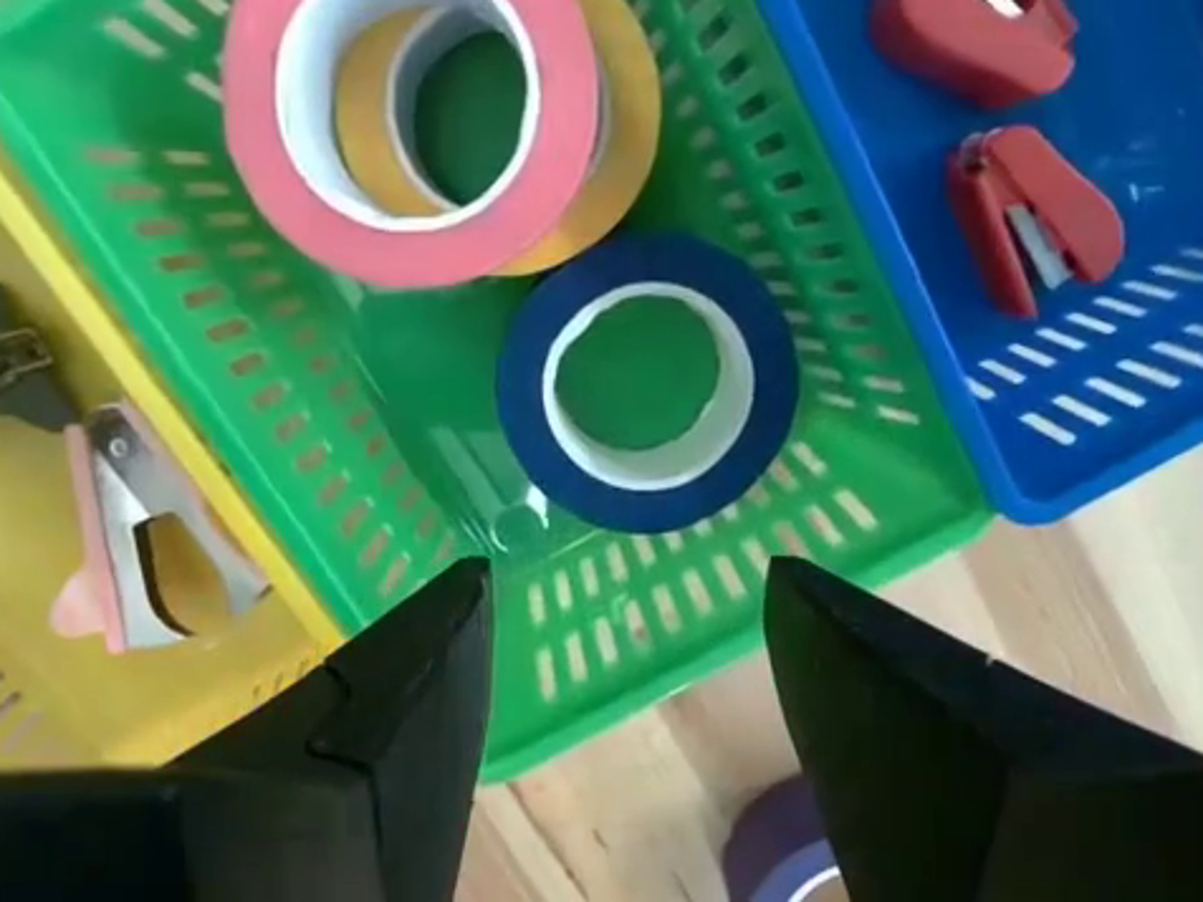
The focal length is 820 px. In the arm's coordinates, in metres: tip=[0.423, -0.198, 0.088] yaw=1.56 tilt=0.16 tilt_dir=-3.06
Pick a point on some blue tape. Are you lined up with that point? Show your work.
Blue tape: pixel (630, 385)
Where the gripper would land: (618, 480)
Offset right in the picture ≈ 0.003 m
Offset up in the picture ≈ 0.017 m
Picture right, in the arm's axes = (cos(yaw), sin(yaw)) = (cos(1.56), sin(1.56)) = (0.011, 1.000)
Picture up, in the arm's axes = (-sin(yaw), cos(yaw)) = (-1.000, 0.011)
Move = offset right × picture right + offset up × picture up = 0.003 × (0.011, 1.000) + 0.017 × (-1.000, 0.011) = (-0.017, 0.003) m
New position = tip + move = (0.423, -0.198) + (-0.017, 0.003) = (0.406, -0.195) m
Distance to move = √((-0.017)² + 0.003²) = 0.017 m
Lined up (within 0.02 m)? 0.017 < 0.02, so yes
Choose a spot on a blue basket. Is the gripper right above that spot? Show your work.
Blue basket: pixel (1156, 322)
Where the gripper would land: (618, 480)
Offset right in the picture ≈ 0.108 m
Offset up in the picture ≈ 0.033 m
Picture right, in the arm's axes = (cos(yaw), sin(yaw)) = (cos(1.56), sin(1.56)) = (0.011, 1.000)
Picture up, in the arm's axes = (-sin(yaw), cos(yaw)) = (-1.000, 0.011)
Move = offset right × picture right + offset up × picture up = 0.108 × (0.011, 1.000) + 0.033 × (-1.000, 0.011) = (-0.032, 0.108) m
New position = tip + move = (0.423, -0.198) + (-0.032, 0.108) = (0.391, -0.090) m
Distance to move = √((-0.032)² + 0.108²) = 0.113 m
Lined up (within 0.02 m)? 0.113 ≥ 0.02, so no
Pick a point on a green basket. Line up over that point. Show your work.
Green basket: pixel (195, 372)
Where the gripper would land: (618, 480)
Offset right in the picture ≈ -0.073 m
Offset up in the picture ≈ 0.026 m
Picture right, in the arm's axes = (cos(yaw), sin(yaw)) = (cos(1.56), sin(1.56)) = (0.011, 1.000)
Picture up, in the arm's axes = (-sin(yaw), cos(yaw)) = (-1.000, 0.011)
Move = offset right × picture right + offset up × picture up = -0.073 × (0.011, 1.000) + 0.026 × (-1.000, 0.011) = (-0.027, -0.073) m
New position = tip + move = (0.423, -0.198) + (-0.027, -0.073) = (0.396, -0.271) m
Distance to move = √((-0.027)² + (-0.073)²) = 0.078 m
Lined up already (within 0.02 m)? 0.078 ≥ 0.02, so no
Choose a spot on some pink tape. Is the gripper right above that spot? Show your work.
Pink tape: pixel (415, 94)
Where the gripper would land: (618, 480)
Offset right in the picture ≈ -0.042 m
Offset up in the picture ≈ 0.078 m
Picture right, in the arm's axes = (cos(yaw), sin(yaw)) = (cos(1.56), sin(1.56)) = (0.011, 1.000)
Picture up, in the arm's axes = (-sin(yaw), cos(yaw)) = (-1.000, 0.011)
Move = offset right × picture right + offset up × picture up = -0.042 × (0.011, 1.000) + 0.078 × (-1.000, 0.011) = (-0.078, -0.041) m
New position = tip + move = (0.423, -0.198) + (-0.078, -0.041) = (0.345, -0.239) m
Distance to move = √((-0.078)² + (-0.041)²) = 0.088 m
Lined up (within 0.02 m)? 0.088 ≥ 0.02, so no
